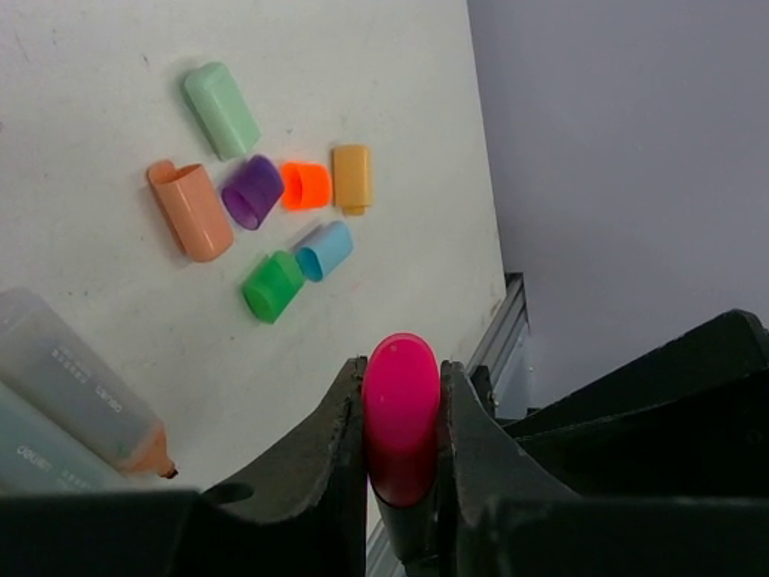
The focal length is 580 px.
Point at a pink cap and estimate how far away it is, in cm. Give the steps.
Pixel: (402, 376)
Endpoints: (400, 333), (400, 506)
Span in the image = 506 − 333 = 173 px
Real span ≈ 3.7 cm
Distance from the camera = focal length × real span ÷ span in the image = 580 × 3.7 ÷ 173 = 12.4 cm
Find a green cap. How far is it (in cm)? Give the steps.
Pixel: (277, 280)
Endpoints: (251, 311), (294, 258)
Span in the image = √((294 − 251)² + (311 − 258)²) = 68 px
Real span ≈ 3.6 cm
Distance from the camera = focal length × real span ÷ span in the image = 580 × 3.6 ÷ 68 = 30.7 cm
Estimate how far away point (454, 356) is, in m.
0.58
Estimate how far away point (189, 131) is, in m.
0.27
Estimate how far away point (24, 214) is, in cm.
19.6
